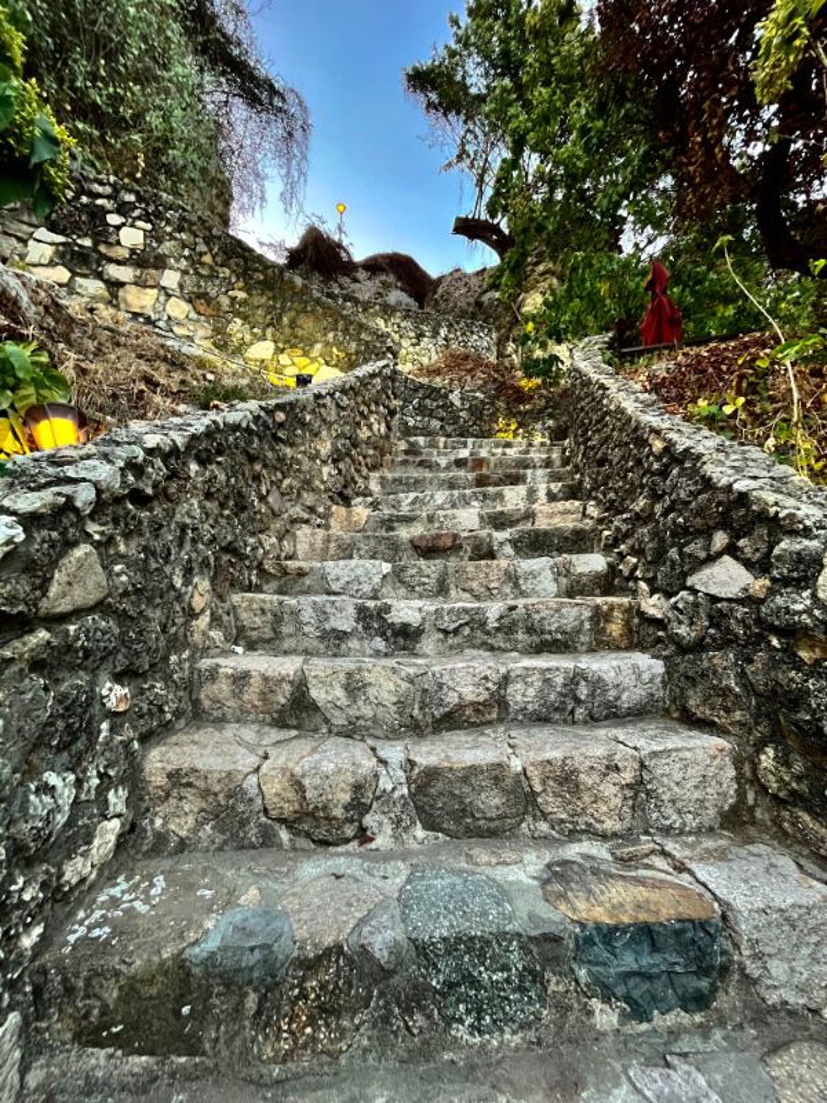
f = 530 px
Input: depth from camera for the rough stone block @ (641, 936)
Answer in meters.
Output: 1.005 meters
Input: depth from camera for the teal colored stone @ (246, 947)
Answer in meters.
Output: 0.986 meters
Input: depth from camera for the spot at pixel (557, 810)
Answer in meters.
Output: 1.194 meters
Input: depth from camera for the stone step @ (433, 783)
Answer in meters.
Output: 1.199 meters
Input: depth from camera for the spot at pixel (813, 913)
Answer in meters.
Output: 1.013 meters
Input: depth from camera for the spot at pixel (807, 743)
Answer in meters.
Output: 1.140 meters
